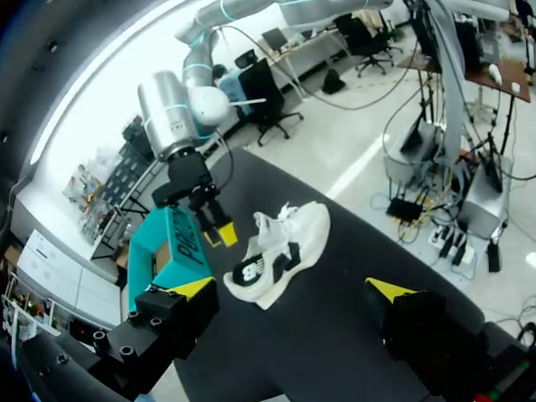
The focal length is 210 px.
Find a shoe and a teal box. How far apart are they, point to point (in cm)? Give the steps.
Shoe: pixel (287, 246), depth ≈ 43.6 cm
Teal box: pixel (166, 246), depth ≈ 80.3 cm
Gap in the image plane ≈ 57.2 cm
Depth gap = 80.3 - 43.6 = 36.7 cm
Total distance = √(gap in the image plane² + depth gap²) = √(57.2² + 36.7²) = 68.0 cm
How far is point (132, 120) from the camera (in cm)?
198.0
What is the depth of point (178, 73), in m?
2.248
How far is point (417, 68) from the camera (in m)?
0.798
